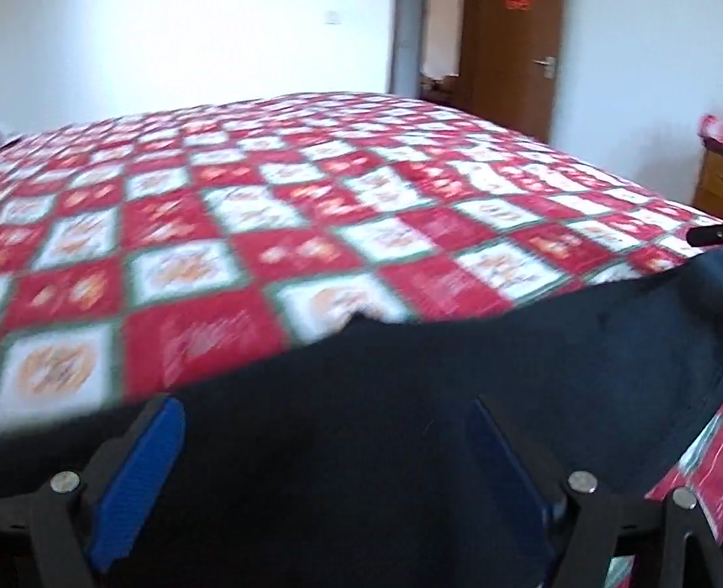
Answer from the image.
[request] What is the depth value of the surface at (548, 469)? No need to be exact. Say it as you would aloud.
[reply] Eight centimetres
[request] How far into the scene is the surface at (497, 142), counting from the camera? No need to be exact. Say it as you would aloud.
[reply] Eighty centimetres
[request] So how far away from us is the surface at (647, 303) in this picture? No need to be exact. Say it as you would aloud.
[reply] Twenty-six centimetres
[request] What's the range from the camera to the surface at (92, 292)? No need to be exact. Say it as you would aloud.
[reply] Twenty-four centimetres
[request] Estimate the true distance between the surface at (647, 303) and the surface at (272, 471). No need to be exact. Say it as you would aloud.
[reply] Twenty-nine centimetres
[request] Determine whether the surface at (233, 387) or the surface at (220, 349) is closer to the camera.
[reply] The surface at (233, 387)
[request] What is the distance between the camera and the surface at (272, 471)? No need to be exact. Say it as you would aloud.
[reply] Fourteen centimetres
